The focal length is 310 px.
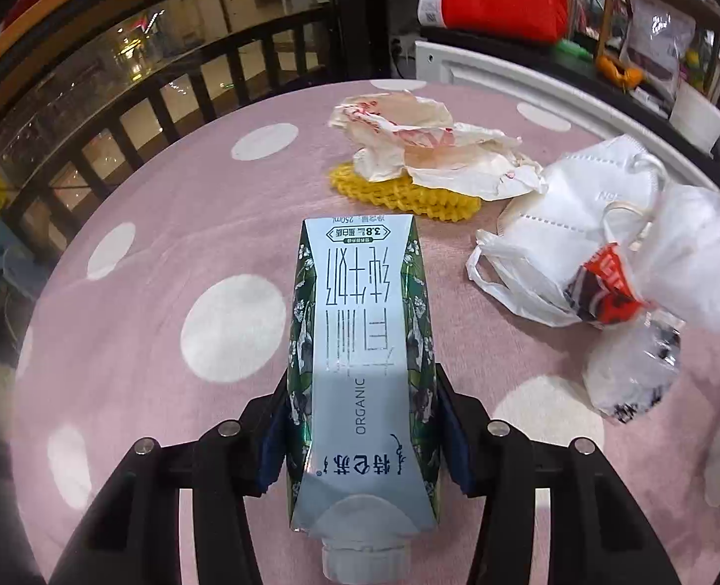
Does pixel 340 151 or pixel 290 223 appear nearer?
pixel 290 223

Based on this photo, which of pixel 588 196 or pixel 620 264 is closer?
pixel 620 264

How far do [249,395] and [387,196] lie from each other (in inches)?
5.51

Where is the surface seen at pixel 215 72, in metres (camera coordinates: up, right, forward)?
(0.684, -0.454, 0.683)

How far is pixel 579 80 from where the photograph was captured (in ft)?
1.011

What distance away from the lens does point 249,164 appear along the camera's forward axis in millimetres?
247

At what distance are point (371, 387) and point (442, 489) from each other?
0.234 feet

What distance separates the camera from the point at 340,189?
201mm

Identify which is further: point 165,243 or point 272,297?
point 165,243

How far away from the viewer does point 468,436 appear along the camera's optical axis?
72mm

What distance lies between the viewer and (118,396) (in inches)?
5.65

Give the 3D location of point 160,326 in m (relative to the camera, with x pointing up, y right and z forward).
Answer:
(-0.022, -0.131, 0.168)

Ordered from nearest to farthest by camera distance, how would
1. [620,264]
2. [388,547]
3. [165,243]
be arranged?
[388,547] → [620,264] → [165,243]

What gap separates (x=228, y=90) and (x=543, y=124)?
0.943 meters

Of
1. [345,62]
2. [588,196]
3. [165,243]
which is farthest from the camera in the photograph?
[345,62]

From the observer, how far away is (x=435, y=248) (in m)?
0.177

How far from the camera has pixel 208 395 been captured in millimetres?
142

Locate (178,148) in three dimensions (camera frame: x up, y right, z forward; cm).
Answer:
(17.9, -22.5, 29.8)

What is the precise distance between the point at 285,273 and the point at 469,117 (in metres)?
0.244

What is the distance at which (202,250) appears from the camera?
197 mm

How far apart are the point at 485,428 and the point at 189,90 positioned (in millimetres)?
1029

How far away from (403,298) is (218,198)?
0.201 meters

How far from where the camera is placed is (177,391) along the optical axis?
0.474 feet
